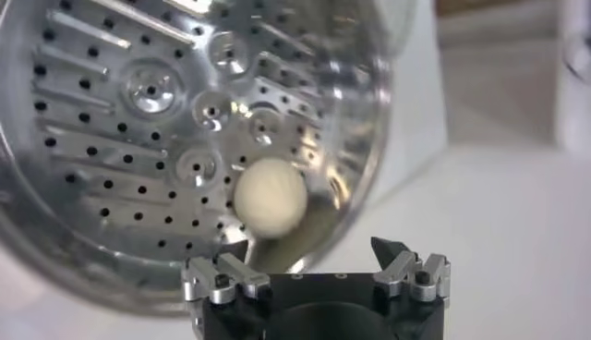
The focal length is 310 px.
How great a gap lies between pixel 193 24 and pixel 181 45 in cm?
2.1

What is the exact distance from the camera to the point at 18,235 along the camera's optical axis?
0.534 feet

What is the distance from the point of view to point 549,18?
3.388 ft

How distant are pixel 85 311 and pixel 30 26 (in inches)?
13.35

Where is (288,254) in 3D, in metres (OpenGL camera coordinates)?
(-0.009, -0.075, -0.292)

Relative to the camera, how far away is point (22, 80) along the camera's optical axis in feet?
0.63

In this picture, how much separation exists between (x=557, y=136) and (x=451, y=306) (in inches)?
17.79

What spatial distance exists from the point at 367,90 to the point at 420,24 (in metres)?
0.41

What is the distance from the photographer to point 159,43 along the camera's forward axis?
0.23m

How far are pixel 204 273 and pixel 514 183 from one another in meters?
0.63

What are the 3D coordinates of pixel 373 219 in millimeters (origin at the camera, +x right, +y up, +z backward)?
(150, -87, -603)

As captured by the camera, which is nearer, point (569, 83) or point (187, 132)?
point (187, 132)

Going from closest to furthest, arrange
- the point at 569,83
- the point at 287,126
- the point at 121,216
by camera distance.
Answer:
1. the point at 121,216
2. the point at 287,126
3. the point at 569,83

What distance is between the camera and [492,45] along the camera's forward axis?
47.10 inches

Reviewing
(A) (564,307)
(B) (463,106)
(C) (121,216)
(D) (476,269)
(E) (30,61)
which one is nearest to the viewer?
(E) (30,61)

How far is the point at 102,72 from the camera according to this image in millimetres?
216

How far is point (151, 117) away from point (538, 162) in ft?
2.33

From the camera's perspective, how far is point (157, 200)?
25.4cm

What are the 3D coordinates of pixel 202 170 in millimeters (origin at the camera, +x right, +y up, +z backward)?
(-86, 5, -274)

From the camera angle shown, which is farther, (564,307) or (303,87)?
(564,307)

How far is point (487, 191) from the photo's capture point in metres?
0.58

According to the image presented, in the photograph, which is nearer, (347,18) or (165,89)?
(165,89)

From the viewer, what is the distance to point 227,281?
0.503ft
